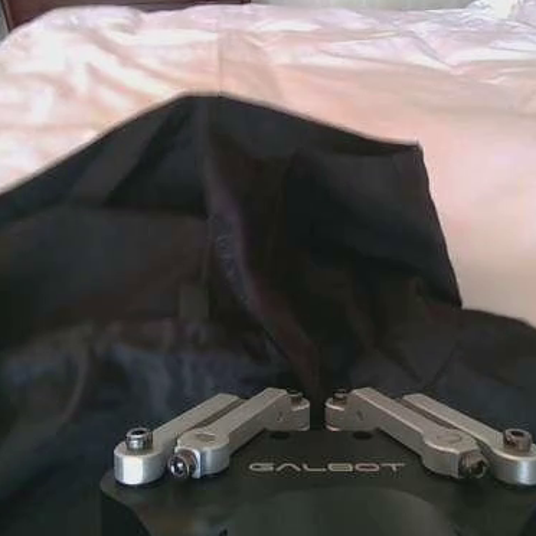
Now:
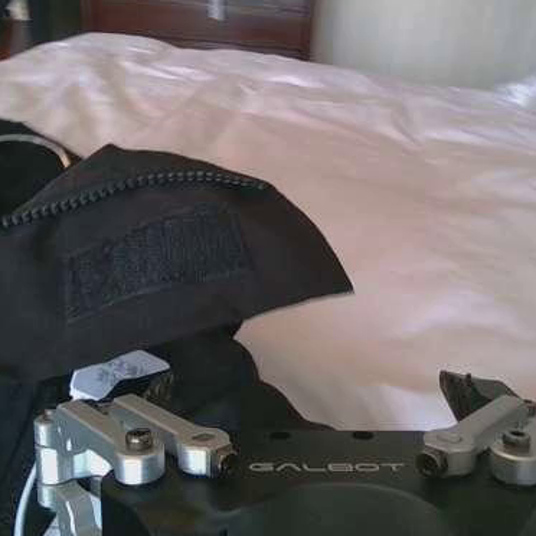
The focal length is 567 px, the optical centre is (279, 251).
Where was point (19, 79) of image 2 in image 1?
[29, 69]
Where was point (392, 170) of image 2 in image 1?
[469, 95]
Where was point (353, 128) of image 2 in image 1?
[392, 63]
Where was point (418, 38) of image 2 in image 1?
out of view
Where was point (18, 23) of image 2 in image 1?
out of view
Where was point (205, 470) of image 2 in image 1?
moved
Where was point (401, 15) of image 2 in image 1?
out of view
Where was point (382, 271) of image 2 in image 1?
out of view
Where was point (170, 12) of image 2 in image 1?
out of view
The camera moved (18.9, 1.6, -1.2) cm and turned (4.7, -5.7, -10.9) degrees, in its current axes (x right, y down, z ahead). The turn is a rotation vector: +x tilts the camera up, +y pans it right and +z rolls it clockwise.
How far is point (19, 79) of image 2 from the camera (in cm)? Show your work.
Match in image 1: (29, 69)
Lens distortion: small
With the camera's turn undone = (29, 69) rotated by (-4.7, 5.7, 10.9) degrees = (130, 88)
Disparity in x = 130 − 19 = 111 px
Pixels from centre = 130 − 279 = -149 px
Depth = (focal length × move right − pixels from centre × move ahead) ÷ disparity = (567 × 18.9 − (-149) × (-1.2)) ÷ 111 = (10716.3 − 178.8) ÷ 111 = 10537.5 ÷ 111 = 94.9 cm
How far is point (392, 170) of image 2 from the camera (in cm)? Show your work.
Match in image 1: (469, 95)
Lens distortion: small
With the camera's turn undone = (469, 95) rotated by (-4.7, 5.7, 10.9) degrees = (553, 183)
Disparity in x = 553 − 392 = 161 px
Pixels from centre = 553 − 279 = 274 px
Depth = (focal length × move right − pixels from centre × move ahead) ÷ disparity = (567 × 18.9 − 274 × (-1.2)) ÷ 161 = (10716.3 − (-328.8)) ÷ 161 = 11045.1 ÷ 161 = 68.6 cm
